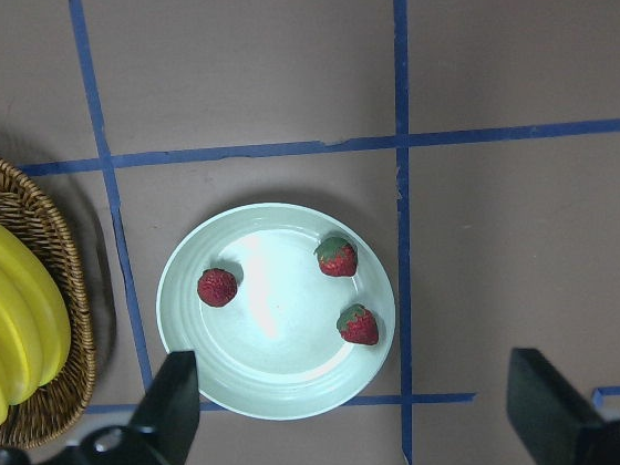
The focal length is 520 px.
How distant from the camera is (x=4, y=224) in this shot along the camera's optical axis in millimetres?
430

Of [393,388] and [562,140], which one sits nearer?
[562,140]

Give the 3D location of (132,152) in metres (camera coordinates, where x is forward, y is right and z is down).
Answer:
(0.415, -0.142, -0.064)

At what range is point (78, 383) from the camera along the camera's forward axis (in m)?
0.45

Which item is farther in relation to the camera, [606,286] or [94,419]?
[94,419]

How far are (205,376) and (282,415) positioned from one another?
75mm

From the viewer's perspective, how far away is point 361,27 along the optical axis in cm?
37.9

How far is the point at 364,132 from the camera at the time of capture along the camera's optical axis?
1.315 feet

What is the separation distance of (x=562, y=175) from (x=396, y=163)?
130 millimetres

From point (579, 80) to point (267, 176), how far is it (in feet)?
0.81

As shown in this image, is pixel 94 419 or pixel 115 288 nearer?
pixel 115 288

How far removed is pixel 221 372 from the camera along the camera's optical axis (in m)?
0.46

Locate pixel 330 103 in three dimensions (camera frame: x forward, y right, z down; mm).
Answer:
(396, 16, -99)

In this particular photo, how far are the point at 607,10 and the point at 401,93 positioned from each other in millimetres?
155

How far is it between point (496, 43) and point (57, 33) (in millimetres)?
328

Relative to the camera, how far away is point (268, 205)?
0.40 m

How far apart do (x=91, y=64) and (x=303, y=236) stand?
210 mm

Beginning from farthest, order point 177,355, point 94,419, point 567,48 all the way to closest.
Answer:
point 94,419 → point 567,48 → point 177,355

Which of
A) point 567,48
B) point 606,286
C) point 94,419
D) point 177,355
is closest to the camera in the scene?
point 177,355

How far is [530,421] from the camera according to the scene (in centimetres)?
12.9

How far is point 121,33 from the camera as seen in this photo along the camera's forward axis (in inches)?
15.33

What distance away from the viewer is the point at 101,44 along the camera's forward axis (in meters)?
0.39

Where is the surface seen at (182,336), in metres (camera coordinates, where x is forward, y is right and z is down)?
(0.445, -0.110, 0.089)
